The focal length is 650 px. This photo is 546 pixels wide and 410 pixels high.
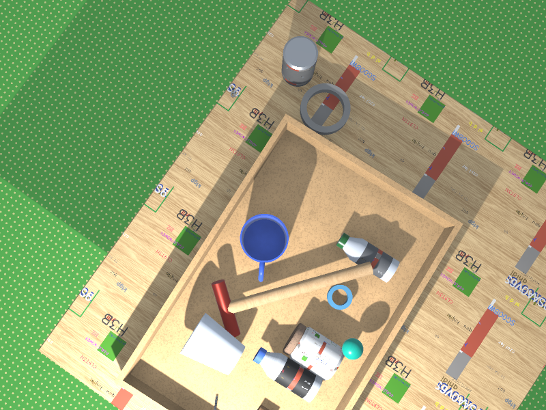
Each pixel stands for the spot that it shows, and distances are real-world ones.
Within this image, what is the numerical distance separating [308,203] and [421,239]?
0.239m

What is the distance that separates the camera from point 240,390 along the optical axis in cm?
128.7

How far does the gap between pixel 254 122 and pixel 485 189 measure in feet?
1.611

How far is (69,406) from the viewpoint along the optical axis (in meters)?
1.973

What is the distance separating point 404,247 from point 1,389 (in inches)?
53.28

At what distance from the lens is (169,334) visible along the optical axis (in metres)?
1.296

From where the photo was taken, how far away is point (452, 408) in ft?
4.238

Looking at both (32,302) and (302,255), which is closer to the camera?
(302,255)

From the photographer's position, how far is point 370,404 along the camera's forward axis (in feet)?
4.234

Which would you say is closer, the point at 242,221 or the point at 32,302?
the point at 242,221

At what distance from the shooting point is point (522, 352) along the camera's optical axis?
1.304 m

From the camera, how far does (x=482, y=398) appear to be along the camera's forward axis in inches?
50.95

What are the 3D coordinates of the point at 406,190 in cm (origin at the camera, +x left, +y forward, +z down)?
(-25.6, 125.6, -2.8)

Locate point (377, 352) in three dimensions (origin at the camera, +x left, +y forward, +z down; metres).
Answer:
(-0.197, 1.241, 0.279)

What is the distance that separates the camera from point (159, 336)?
4.249 ft

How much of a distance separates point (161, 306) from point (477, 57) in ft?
4.446

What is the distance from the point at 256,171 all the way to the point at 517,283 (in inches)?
22.42

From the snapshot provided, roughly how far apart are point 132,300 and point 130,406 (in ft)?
0.675

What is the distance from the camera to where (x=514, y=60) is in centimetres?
209.2

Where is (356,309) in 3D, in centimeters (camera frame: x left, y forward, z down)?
(-16.7, 130.5, 20.7)
